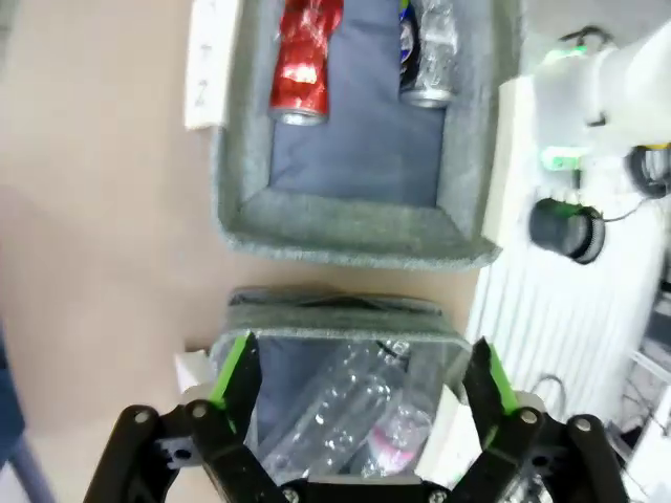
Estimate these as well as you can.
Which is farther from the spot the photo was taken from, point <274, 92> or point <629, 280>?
point <629, 280>
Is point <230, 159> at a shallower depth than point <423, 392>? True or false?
True
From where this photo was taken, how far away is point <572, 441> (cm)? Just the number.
7.9
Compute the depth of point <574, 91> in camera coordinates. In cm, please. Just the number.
34.6
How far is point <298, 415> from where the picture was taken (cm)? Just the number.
39.8
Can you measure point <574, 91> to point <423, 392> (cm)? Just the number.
37.7
